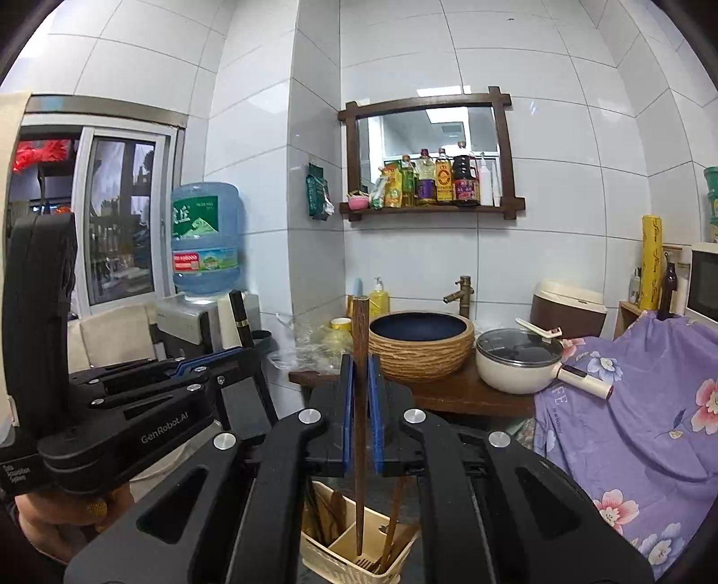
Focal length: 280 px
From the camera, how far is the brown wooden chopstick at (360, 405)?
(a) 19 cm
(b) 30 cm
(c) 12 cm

c

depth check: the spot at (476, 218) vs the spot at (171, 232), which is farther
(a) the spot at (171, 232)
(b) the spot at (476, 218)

b

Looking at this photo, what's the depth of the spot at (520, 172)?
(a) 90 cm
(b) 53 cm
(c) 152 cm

a

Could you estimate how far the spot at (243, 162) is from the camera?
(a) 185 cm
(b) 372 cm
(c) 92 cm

c

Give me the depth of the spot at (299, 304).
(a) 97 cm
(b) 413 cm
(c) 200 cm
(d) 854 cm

a

